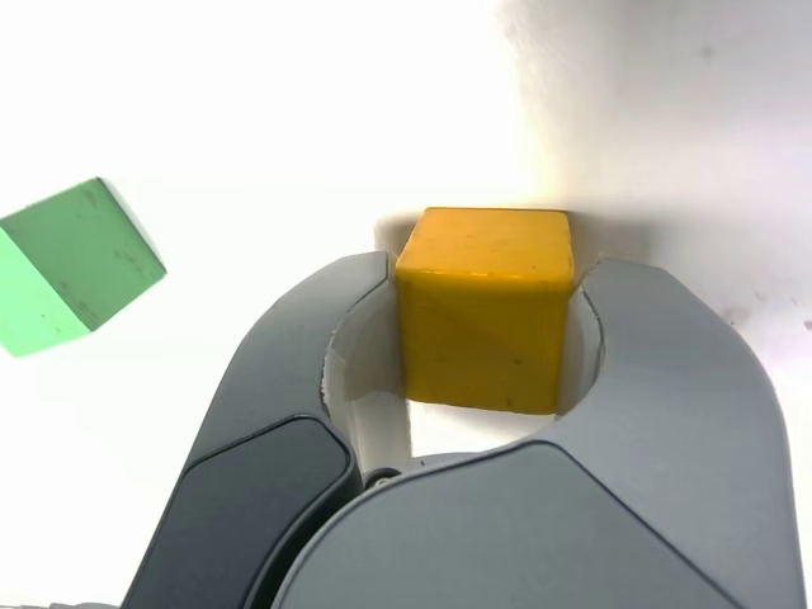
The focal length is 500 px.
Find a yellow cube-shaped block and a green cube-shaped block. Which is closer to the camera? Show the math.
Yellow cube-shaped block: pixel (484, 308), depth ~ 10.9 cm
Green cube-shaped block: pixel (74, 265), depth ~ 15.1 cm
Compare the depths: 10.9 < 15.1
Closer: yellow cube-shaped block
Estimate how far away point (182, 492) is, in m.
0.066
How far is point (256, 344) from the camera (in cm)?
9.0
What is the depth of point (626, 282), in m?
0.093
